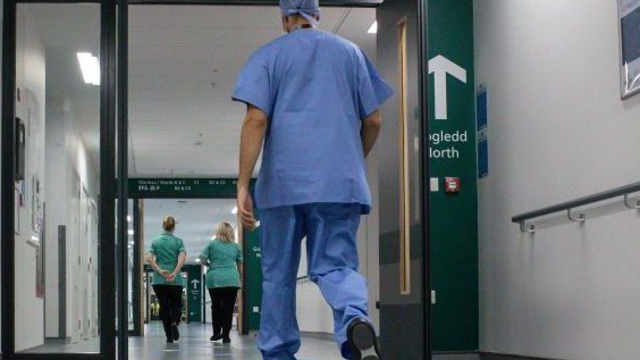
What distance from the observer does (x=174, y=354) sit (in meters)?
6.97

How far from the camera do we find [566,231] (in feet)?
15.0

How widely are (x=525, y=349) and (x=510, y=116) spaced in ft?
4.34

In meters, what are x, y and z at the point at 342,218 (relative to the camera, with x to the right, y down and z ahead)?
(0.08, 0.14, 3.39)

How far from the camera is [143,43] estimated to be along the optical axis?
326 inches

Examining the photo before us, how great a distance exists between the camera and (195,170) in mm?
15301

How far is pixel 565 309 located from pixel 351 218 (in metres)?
1.65

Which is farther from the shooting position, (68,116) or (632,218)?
(68,116)

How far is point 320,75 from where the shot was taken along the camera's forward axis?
3472 millimetres

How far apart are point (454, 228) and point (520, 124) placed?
35.6 inches

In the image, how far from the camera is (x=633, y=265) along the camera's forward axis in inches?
151

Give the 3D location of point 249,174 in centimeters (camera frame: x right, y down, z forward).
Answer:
(-26, -2, 347)

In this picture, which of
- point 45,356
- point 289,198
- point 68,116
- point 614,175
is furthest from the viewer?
point 68,116

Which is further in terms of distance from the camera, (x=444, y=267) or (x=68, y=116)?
(x=68, y=116)

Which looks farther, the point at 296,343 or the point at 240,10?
the point at 240,10

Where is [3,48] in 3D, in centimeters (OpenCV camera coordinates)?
(-177, -74, 541)

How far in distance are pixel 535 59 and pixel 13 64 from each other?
9.50ft

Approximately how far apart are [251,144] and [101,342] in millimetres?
2060

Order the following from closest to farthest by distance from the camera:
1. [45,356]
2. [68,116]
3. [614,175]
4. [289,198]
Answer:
[289,198] < [614,175] < [45,356] < [68,116]

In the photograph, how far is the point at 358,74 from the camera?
3.56 meters

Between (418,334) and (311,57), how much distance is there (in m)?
1.70

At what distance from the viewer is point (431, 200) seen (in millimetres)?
5895

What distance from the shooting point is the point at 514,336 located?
5.24m
